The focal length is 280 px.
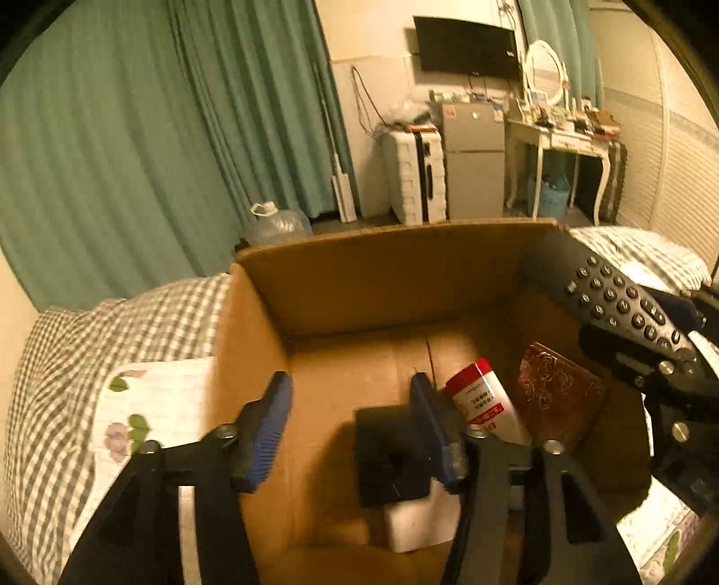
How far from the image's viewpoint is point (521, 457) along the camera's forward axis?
0.208ft

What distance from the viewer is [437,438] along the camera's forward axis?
0.259 feet

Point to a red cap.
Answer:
(469,374)

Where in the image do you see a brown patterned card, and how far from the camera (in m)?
(557,396), 0.136 m

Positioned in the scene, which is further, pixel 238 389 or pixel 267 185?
pixel 267 185

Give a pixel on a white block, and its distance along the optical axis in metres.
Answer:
[416,522], 0.133 metres

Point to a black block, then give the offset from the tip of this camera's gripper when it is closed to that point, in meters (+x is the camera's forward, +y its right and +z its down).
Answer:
(389, 459), offset (0.006, 0.023, 0.050)

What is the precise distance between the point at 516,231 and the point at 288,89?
1.947 m

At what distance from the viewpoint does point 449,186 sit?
4.743 ft

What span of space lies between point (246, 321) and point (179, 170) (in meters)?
1.577

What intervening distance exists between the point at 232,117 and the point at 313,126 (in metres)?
0.591

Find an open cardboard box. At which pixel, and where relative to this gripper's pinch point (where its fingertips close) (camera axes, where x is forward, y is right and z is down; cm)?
[387, 275], offset (5.0, 2.6, -5.6)

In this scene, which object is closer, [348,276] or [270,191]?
[348,276]

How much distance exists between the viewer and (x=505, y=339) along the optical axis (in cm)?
21.4

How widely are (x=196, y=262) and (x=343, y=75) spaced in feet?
4.851

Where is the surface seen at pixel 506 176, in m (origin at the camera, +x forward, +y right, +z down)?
(1.643, 1.173, -0.973)

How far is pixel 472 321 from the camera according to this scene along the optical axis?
229mm

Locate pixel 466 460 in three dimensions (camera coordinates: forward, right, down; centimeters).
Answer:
(6.8, 3.5, 4.5)

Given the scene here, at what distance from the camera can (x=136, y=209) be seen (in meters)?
0.897

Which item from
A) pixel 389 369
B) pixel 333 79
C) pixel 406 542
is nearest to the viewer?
pixel 406 542

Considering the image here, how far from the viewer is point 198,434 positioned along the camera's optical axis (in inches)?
7.81

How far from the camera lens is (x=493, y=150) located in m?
1.282
